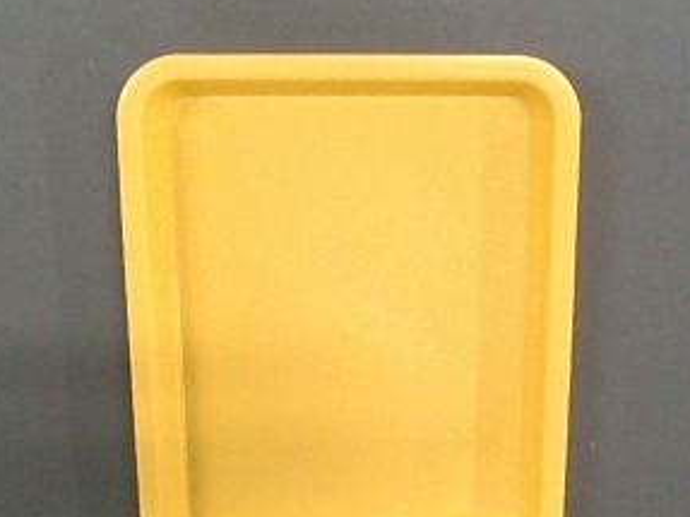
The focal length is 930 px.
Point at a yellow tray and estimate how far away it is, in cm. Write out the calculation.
Location: (345, 318)
Opposite edges: (128, 323), (573, 323)
Size in the image = 573 - 128 = 445 px
Physical size ~ 26.5 cm
Distance = focal length * physical size / size in the image = 930 * 26.5 / 445 = 55.4 cm
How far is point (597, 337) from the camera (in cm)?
58.3
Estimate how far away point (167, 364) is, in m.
0.57
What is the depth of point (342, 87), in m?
0.55
